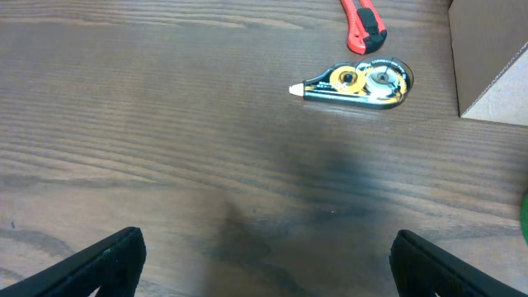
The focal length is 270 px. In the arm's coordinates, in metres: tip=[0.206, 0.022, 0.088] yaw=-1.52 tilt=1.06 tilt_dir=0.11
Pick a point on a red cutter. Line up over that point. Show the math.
Red cutter: at (367, 30)
Where the gripper would land: (281, 283)
Gap right in the image: about 0.096 m
Gap up in the image: about 0.228 m
Image right, in the arm's axes = (cos(yaw), sin(yaw)) = (cos(-1.52), sin(-1.52)) = (0.051, -0.999)
Image up, in the arm's axes = (-sin(yaw), cos(yaw)) = (0.999, 0.051)
Move = gap right * image right + gap up * image up = 0.096 * (0.051, -0.999) + 0.228 * (0.999, 0.051) = (0.233, -0.084) m
Goal = tip + move = (0.206, 0.022) + (0.233, -0.084) = (0.439, -0.062) m
Length of the move = sqrt(0.233^2 + (-0.084)^2) = 0.248 m
Already lined up (within 0.02 m)? 0.248 >= 0.02, so no
